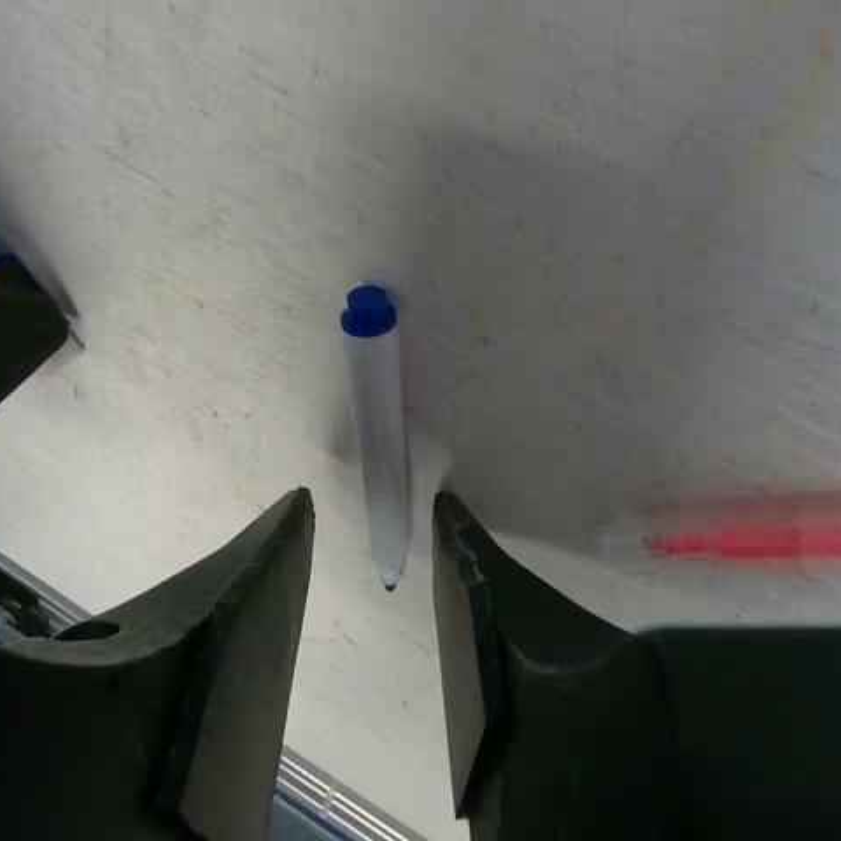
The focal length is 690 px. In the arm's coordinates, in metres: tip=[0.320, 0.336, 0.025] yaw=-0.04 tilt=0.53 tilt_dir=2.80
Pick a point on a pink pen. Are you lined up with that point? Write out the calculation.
Pink pen: at (785, 535)
Spot straight below the gripper: (377, 498)
Gap right in the picture ≈ 0.073 m
Gap up in the picture ≈ 0.030 m, after correcting for the viewing angle (in raw pixels, the point is below the landing spot)
Picture right, in the arm's axes = (cos(yaw), sin(yaw)) = (cos(-0.04), sin(-0.04)) = (0.999, -0.040)
Picture up, in the arm's axes = (-sin(yaw), cos(yaw)) = (0.040, 0.999)
Move = gap right × picture right + gap up × picture up = 0.073 × (0.999, -0.040) + 0.030 × (0.040, 0.999) = (0.074, 0.027) m
New position = tip + move = (0.320, 0.336) + (0.074, 0.027) = (0.394, 0.363) m
Distance to move = √(0.074² + 0.027²) = 0.079 m
Lined up (within 0.02 m)? 0.079 ≥ 0.02, so no
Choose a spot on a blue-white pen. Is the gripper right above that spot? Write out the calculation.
Blue-white pen: at (377, 440)
Spot straight below the gripper: (377, 498)
Gap right in the picture ≈ 0.001 m
Gap up in the picture ≈ 0.018 m
Picture right, in the arm's axes = (cos(yaw), sin(yaw)) = (cos(-0.04), sin(-0.04)) = (0.999, -0.040)
Picture up, in the arm's axes = (-sin(yaw), cos(yaw)) = (0.040, 0.999)
Move = gap right × picture right + gap up × picture up = 0.001 × (0.999, -0.040) + 0.018 × (0.040, 0.999) = (0.002, 0.018) m
New position = tip + move = (0.320, 0.336) + (0.002, 0.018) = (0.322, 0.354) m
Distance to move = √(0.002² + 0.018²) = 0.018 m
Lined up (within 0.02 m)? 0.018 < 0.02, so yes
